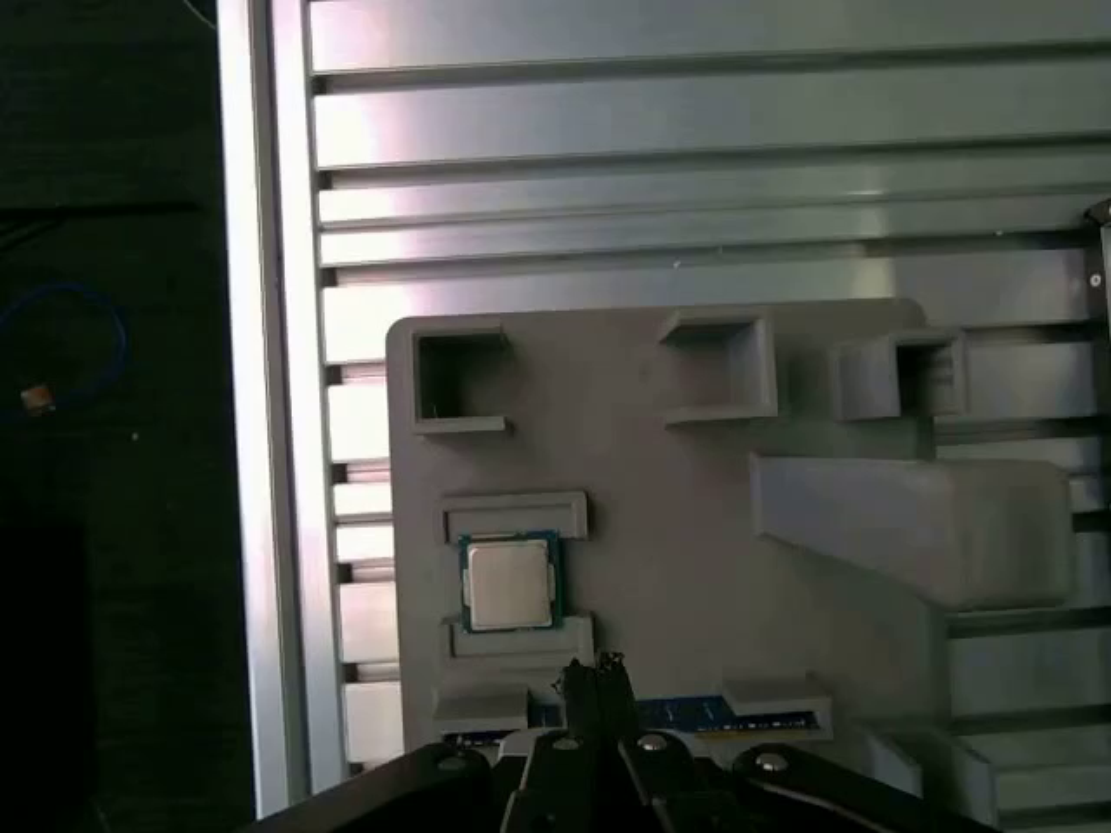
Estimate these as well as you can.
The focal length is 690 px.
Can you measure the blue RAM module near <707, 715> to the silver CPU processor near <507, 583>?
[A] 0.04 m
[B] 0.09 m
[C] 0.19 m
B
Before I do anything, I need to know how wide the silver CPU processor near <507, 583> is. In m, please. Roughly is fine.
0.03 m
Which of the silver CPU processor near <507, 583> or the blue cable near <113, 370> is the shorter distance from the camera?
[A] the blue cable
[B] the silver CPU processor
B
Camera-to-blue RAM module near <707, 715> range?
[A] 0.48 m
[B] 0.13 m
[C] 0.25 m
C
